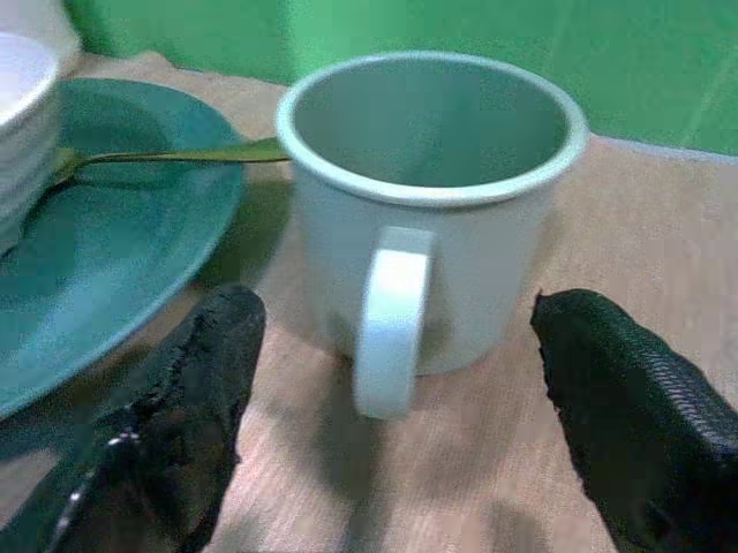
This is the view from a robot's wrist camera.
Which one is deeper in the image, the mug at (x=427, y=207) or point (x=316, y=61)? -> Farther: point (x=316, y=61)
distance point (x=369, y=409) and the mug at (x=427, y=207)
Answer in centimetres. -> The distance is about 4.6 centimetres.
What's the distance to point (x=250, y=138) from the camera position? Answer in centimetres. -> Its depth is about 25.6 centimetres.
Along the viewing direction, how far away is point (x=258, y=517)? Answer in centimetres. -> Maybe 12.0 centimetres.
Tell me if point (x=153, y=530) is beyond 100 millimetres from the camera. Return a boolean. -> false
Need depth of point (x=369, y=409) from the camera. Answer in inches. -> Its depth is about 3.9 inches.
